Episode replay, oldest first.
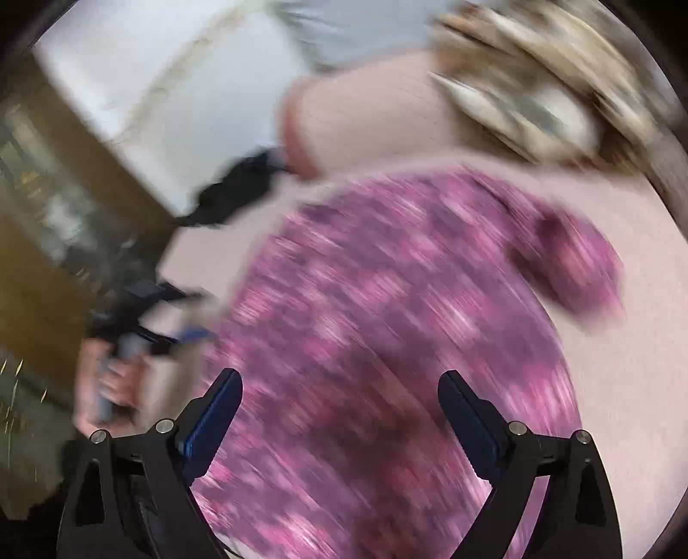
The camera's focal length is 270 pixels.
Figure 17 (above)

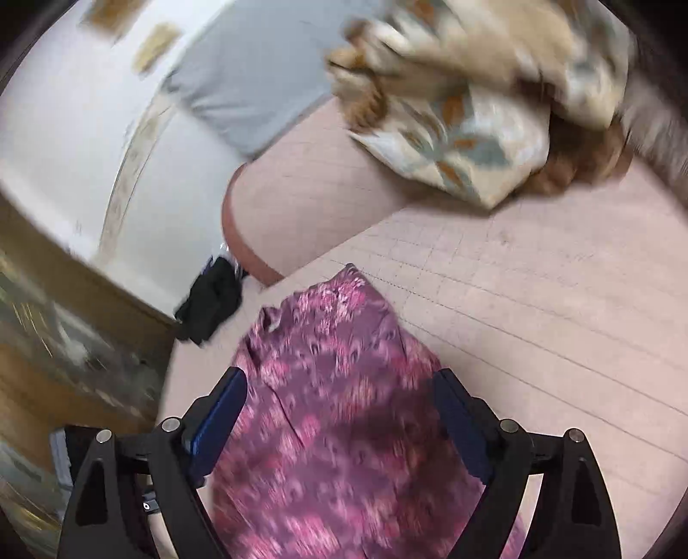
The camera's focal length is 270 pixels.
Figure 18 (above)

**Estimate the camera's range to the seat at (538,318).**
22.4 cm or so.

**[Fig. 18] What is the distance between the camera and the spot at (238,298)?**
I'd estimate 72.7 cm.

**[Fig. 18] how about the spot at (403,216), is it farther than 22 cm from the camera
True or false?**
true

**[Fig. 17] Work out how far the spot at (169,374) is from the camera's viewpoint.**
The camera is 41.3 cm from the spot at (169,374).

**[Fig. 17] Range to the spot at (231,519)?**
Roughly 21.4 cm from the viewpoint.

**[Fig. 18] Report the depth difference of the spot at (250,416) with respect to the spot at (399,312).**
The spot at (250,416) sits 8.3 cm further back.

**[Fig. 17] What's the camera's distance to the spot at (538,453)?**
5.4 cm or so.

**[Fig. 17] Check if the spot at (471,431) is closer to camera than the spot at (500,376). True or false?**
true

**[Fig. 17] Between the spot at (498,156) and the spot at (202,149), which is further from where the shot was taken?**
My answer is the spot at (202,149).

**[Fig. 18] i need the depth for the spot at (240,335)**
I'd say 63.8 cm.

